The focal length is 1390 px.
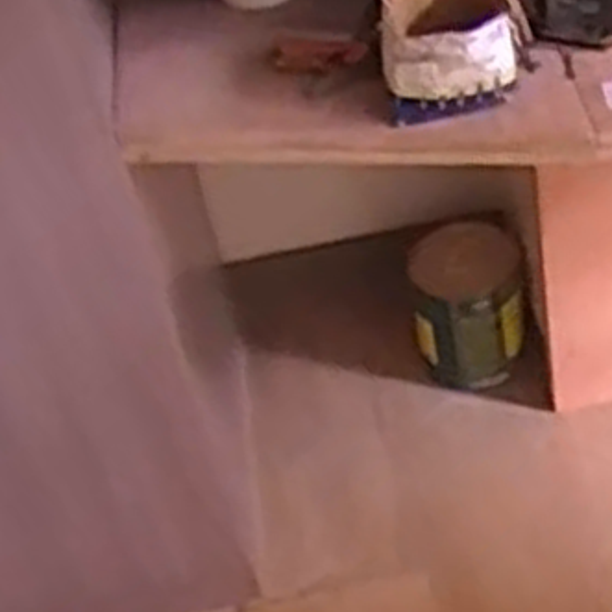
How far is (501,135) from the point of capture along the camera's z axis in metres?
1.281

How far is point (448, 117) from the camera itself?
1.290m

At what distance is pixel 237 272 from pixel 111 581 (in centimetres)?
59.4

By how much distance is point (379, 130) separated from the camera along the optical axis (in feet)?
4.288

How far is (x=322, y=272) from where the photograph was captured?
2.189 m

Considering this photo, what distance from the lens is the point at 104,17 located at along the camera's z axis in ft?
4.758

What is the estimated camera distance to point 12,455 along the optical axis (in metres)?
1.731

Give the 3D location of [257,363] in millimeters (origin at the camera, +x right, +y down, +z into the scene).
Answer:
(-73, 88, 2192)

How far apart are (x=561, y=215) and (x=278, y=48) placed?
0.511 metres

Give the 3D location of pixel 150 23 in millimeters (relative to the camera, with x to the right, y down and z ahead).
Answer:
(-164, -300, 1477)

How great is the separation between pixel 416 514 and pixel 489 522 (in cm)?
10.3

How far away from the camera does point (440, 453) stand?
2015 mm

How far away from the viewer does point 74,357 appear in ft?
5.549

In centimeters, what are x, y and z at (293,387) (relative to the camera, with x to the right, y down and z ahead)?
(-1.8, 12.3, 215.1)

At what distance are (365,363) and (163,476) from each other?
495mm

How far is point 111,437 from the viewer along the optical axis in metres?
1.739
